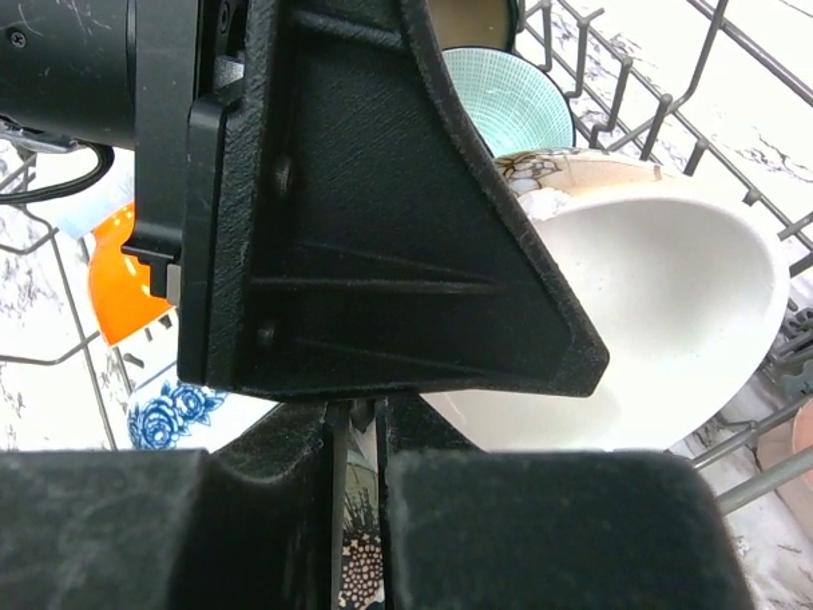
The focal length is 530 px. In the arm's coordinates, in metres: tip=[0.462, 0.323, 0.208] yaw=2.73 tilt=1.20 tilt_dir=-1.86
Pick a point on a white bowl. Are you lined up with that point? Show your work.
White bowl: at (674, 269)
Going straight down, the gripper lands at: (368, 361)
Error right in the picture: about 0.085 m
Error up in the picture: about 0.024 m
Picture right, in the arm's axes = (cos(yaw), sin(yaw)) = (cos(2.73), sin(2.73)) = (-0.916, 0.400)
Picture up, in the arm's axes = (-sin(yaw), cos(yaw)) = (-0.400, -0.916)
Move = error right * picture right + error up * picture up = 0.085 * (-0.916, 0.400) + 0.024 * (-0.400, -0.916) = (-0.087, 0.012) m
Target = tip + move = (0.462, 0.323) + (-0.087, 0.012) = (0.375, 0.335) m
Length of the move = sqrt((-0.087)^2 + 0.012^2) = 0.088 m
Lined up (within 0.02 m)? 0.088 >= 0.02, so no
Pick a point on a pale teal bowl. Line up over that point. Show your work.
Pale teal bowl: at (516, 109)
Going straight down, the gripper lands at: (368, 361)
Error right in the picture: about 0.043 m
Error up in the picture: about 0.163 m
Picture right, in the arm's axes = (cos(yaw), sin(yaw)) = (cos(2.73), sin(2.73)) = (-0.916, 0.400)
Picture up, in the arm's axes = (-sin(yaw), cos(yaw)) = (-0.400, -0.916)
Move = error right * picture right + error up * picture up = 0.043 * (-0.916, 0.400) + 0.163 * (-0.400, -0.916) = (-0.105, -0.132) m
Target = tip + move = (0.462, 0.323) + (-0.105, -0.132) = (0.357, 0.191) m
Length of the move = sqrt((-0.105)^2 + (-0.132)^2) = 0.169 m
Lined up before the move (within 0.02 m)? 0.169 >= 0.02, so no
